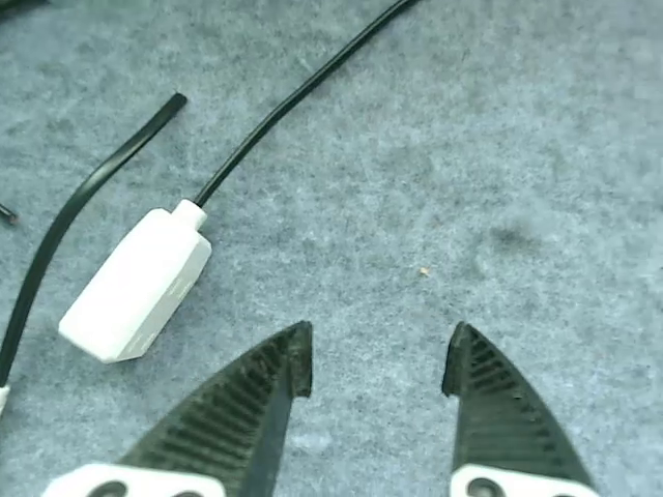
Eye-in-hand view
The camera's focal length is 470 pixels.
### Estimate the distance that separates the point at column 258, row 474 and the point at column 106, row 155.
1. 7.2 cm
2. 14.0 cm
2

### So how far away from us is the point at column 150, row 19 in this picture?
1. 18.2 cm
2. 36.9 cm
3. 74.8 cm
1

### I want the one farther from the camera, the point at column 106, row 155 or the point at column 258, row 474.
1. the point at column 258, row 474
2. the point at column 106, row 155
2

